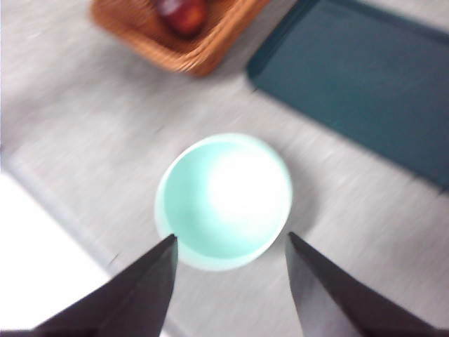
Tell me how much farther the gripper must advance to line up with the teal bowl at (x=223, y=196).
7.9 in
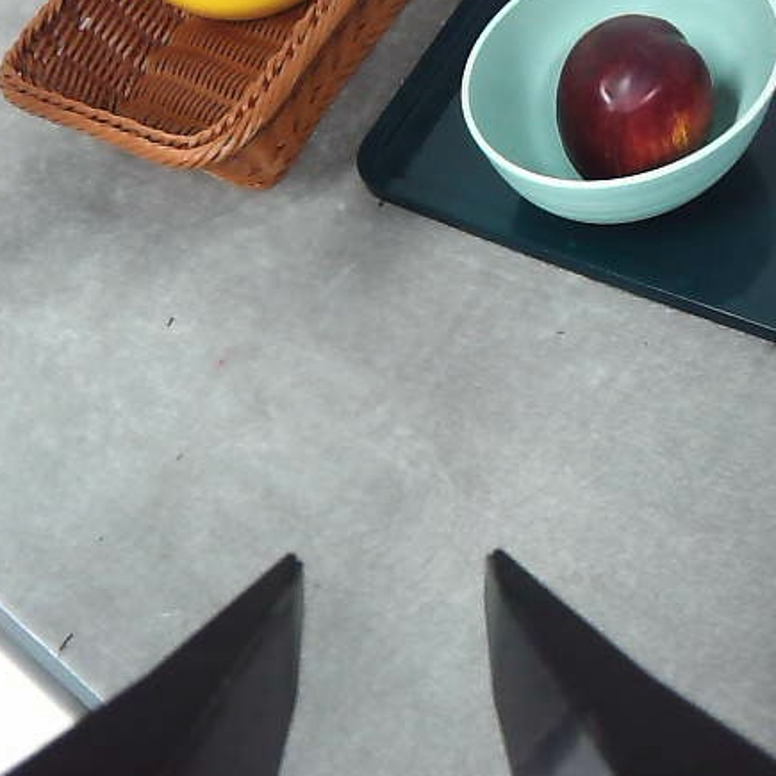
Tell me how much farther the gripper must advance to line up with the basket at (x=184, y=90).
15.8 in
